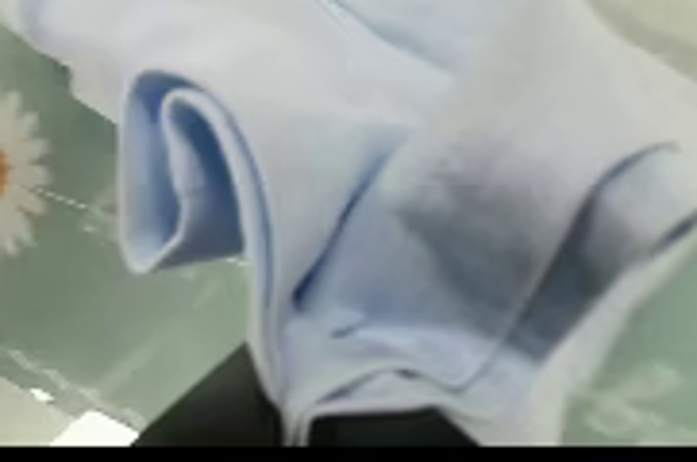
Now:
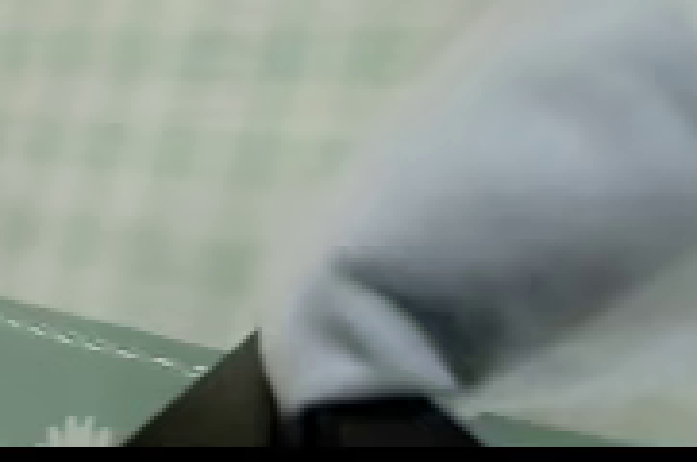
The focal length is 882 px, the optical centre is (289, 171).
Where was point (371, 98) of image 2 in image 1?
out of view
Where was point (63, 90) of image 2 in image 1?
out of view
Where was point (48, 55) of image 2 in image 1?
out of view
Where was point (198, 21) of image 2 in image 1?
out of view
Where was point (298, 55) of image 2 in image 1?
out of view
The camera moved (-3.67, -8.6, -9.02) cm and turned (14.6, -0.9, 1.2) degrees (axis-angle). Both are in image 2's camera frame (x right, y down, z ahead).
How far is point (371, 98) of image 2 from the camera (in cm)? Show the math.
In image 1: out of view, so can't triangulate
Depth ≈ 58.9 cm
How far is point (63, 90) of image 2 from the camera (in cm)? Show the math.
In image 1: out of view, so can't triangulate
Depth ≈ 76.7 cm
